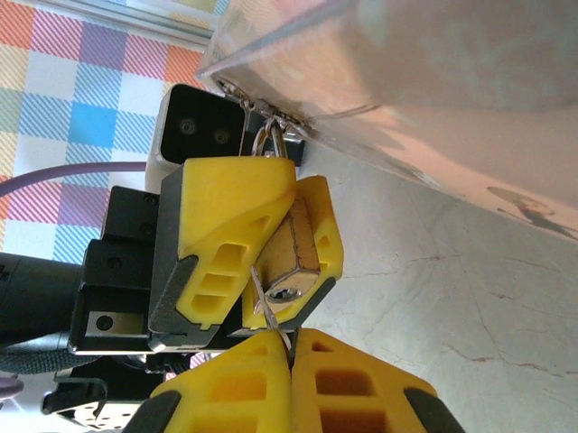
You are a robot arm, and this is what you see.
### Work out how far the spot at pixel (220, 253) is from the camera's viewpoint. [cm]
11 cm

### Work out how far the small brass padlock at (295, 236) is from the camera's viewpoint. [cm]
10 cm

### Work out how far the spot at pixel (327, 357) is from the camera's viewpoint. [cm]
7 cm

